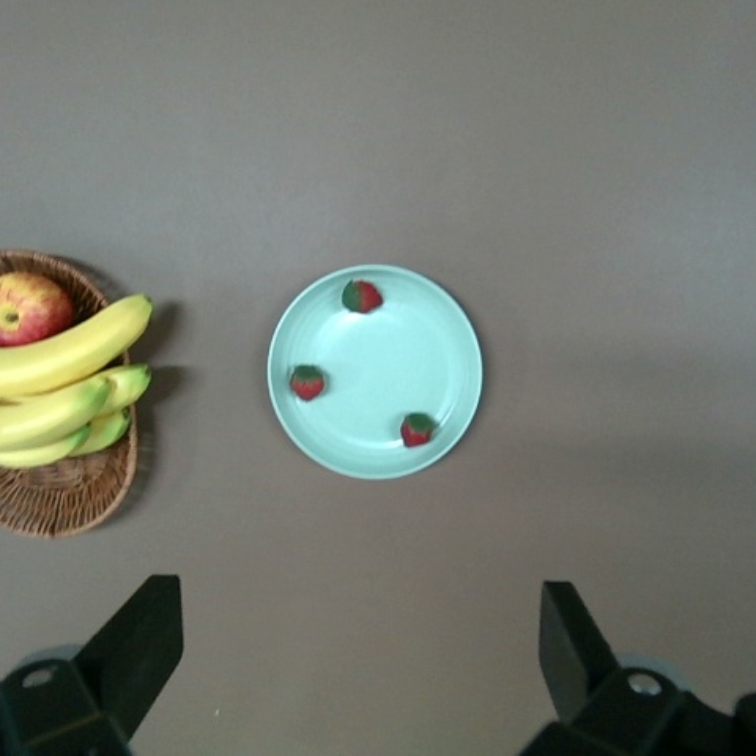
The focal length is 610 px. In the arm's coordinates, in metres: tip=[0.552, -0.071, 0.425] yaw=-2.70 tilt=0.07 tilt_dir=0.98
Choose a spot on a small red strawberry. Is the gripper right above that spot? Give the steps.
Small red strawberry: at (418, 426)
Where the gripper would land: (415, 395)
Gap right in the image ≈ 0.002 m
Gap up in the image ≈ -0.026 m
Image right, in the arm's axes = (cos(yaw), sin(yaw)) = (cos(-2.70), sin(-2.70)) = (-0.904, -0.427)
Image up, in the arm's axes = (-sin(yaw), cos(yaw)) = (0.427, -0.904)
Move = gap right × image right + gap up × image up = 0.002 × (-0.904, -0.427) + (-0.026) × (0.427, -0.904) = (-0.013, 0.023) m
Target = tip + move = (0.552, -0.071) + (-0.013, 0.023) = (0.539, -0.048) m
Distance to move = √((-0.013)² + 0.023²) = 0.026 m
Lined up (within 0.02 m)? 0.026 ≥ 0.02, so no
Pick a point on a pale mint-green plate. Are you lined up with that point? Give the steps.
Pale mint-green plate: at (403, 358)
Where the gripper would land: (415, 395)
Gap right in the image ≈ -0.011 m
Gap up in the image ≈ 0.035 m
Image right, in the arm's axes = (cos(yaw), sin(yaw)) = (cos(-2.70), sin(-2.70)) = (-0.904, -0.427)
Image up, in the arm's axes = (-sin(yaw), cos(yaw)) = (0.427, -0.904)
Move = gap right × image right + gap up × image up = -0.011 × (-0.904, -0.427) + 0.035 × (0.427, -0.904) = (0.025, -0.027) m
Target = tip + move = (0.552, -0.071) + (0.025, -0.027) = (0.577, -0.098) m
Distance to move = √(0.025² + (-0.027)²) = 0.037 m
Lined up (within 0.02 m)? 0.037 ≥ 0.02, so no
